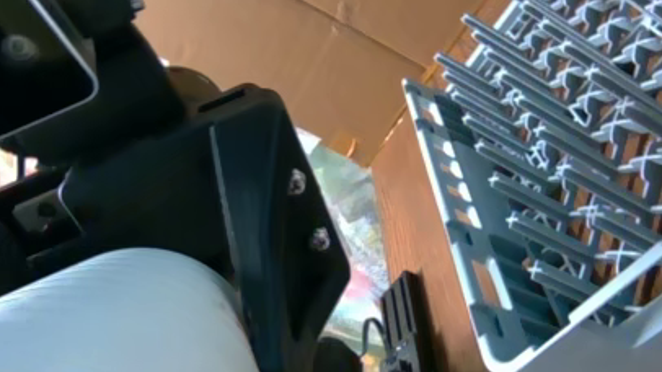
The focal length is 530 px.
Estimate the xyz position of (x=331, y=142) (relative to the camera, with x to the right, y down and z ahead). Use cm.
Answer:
(0.0, -7.7, 96.8)

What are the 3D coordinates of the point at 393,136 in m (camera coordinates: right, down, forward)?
(0.108, -0.085, 0.934)

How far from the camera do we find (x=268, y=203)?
12.7cm

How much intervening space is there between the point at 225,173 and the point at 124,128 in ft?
0.161

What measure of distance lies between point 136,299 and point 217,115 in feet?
0.251

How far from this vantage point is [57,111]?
143 millimetres

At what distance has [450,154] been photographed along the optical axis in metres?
0.571

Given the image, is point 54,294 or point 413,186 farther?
point 413,186

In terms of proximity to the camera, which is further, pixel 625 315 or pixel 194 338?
pixel 625 315

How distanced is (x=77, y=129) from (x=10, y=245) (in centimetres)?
4.4

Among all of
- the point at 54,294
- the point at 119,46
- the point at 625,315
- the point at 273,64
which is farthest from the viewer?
the point at 273,64

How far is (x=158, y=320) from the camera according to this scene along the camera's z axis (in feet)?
0.273

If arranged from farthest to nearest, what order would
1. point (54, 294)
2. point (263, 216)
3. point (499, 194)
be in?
1. point (499, 194)
2. point (263, 216)
3. point (54, 294)

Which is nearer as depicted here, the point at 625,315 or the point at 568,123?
the point at 625,315

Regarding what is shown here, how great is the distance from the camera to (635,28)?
47.1 centimetres

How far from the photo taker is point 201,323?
9.2 cm

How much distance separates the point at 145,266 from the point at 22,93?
0.066 m

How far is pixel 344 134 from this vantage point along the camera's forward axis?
0.958 meters

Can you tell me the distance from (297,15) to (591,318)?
67.1 cm

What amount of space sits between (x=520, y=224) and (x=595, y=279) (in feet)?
0.262

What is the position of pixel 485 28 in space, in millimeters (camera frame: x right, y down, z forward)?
(171, -174, 610)

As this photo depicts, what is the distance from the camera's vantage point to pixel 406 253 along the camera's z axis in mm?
721

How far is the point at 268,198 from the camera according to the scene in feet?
0.419
